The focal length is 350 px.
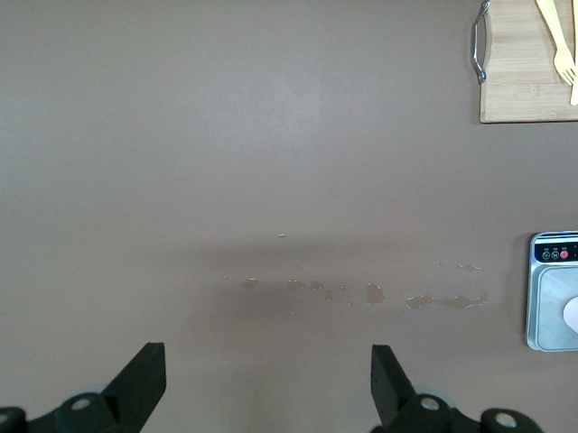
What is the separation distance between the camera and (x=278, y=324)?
591mm

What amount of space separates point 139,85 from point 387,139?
1.289 feet

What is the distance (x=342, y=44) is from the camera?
1.731 ft

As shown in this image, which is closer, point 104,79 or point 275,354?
point 104,79

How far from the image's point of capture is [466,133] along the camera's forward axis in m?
0.55

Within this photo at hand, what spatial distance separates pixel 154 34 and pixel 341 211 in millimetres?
393

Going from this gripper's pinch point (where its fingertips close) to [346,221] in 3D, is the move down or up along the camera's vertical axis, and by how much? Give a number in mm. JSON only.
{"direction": "up", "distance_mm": 61}

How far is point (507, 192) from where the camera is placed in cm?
56.3

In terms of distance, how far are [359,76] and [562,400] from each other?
66.2cm

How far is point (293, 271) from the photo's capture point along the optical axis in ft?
1.90

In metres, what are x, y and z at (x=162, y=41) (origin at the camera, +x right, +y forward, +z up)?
(-0.196, 0.524, 0.271)

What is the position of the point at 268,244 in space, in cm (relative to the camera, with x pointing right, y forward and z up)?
(-3.8, 57.1, -3.8)

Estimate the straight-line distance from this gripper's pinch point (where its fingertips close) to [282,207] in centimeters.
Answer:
40.7

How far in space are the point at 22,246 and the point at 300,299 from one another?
465 mm

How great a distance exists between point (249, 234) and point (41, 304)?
371 millimetres

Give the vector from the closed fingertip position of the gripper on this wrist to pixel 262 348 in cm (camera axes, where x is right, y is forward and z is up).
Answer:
(-4.0, 43.3, -15.7)

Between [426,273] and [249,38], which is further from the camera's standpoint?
[426,273]

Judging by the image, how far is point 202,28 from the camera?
0.52 meters

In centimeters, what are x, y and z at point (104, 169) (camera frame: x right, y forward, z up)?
(-29.7, 55.1, 8.1)

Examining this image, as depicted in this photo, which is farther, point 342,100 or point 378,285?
point 378,285

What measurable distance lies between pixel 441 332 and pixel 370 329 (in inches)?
4.79

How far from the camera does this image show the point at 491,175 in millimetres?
558

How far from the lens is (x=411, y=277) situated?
58.2 cm

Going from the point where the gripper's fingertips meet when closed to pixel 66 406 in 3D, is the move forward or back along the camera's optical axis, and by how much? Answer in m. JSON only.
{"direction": "back", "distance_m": 0.062}

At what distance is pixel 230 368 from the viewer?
0.60 meters
